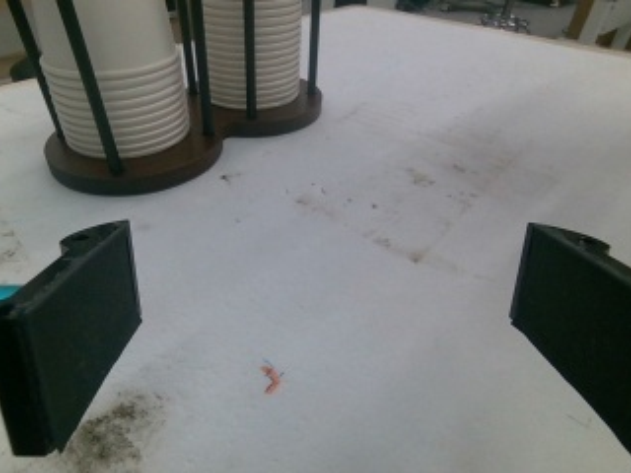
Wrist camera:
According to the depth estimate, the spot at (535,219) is 24 cm from the camera.
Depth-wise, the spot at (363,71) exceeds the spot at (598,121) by 6 cm.
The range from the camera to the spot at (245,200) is 23 cm.
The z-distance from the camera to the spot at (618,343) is 8 cm.
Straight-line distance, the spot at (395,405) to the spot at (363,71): 35 cm.
